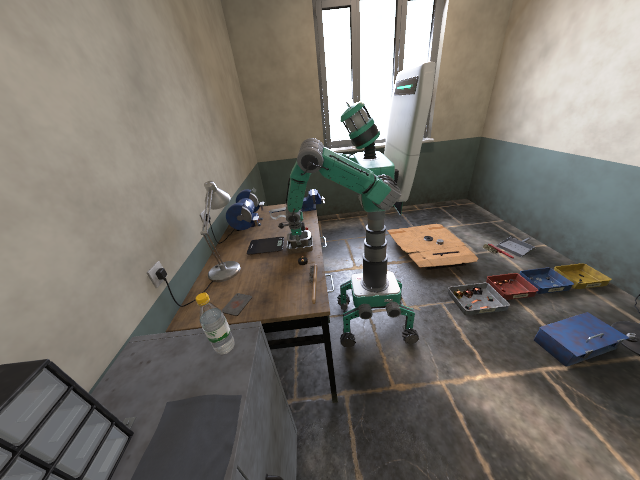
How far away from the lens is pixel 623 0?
1682 mm

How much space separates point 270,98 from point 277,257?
92.04 inches

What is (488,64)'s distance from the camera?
2.79m

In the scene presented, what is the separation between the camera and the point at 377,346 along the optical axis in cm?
167.0

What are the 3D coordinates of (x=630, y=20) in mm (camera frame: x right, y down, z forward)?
(2197, -1553, 1659)

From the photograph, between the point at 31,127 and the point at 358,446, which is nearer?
the point at 31,127

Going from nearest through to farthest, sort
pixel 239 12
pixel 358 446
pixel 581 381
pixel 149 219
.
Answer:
pixel 149 219, pixel 358 446, pixel 581 381, pixel 239 12

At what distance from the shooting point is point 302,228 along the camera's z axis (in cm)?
124.4

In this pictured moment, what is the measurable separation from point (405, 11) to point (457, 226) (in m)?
2.49

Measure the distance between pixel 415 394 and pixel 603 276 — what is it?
197.8 cm

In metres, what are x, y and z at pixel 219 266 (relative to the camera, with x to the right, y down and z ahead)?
(-0.541, 0.143, 1.261)

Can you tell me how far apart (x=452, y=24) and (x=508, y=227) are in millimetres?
2381

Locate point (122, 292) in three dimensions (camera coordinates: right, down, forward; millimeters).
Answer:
(-682, 181, 809)

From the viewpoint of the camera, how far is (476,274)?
219.7 centimetres

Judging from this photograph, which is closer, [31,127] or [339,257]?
[31,127]

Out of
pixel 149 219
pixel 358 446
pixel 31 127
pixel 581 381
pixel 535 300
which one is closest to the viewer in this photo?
pixel 31 127

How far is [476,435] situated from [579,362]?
0.88 meters

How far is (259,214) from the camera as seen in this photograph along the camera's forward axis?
6.357ft

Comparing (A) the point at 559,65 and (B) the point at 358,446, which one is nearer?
(B) the point at 358,446

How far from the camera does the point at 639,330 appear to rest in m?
1.55

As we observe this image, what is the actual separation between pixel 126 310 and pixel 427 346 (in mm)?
1713

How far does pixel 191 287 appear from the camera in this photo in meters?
1.24

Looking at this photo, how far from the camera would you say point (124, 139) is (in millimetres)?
899
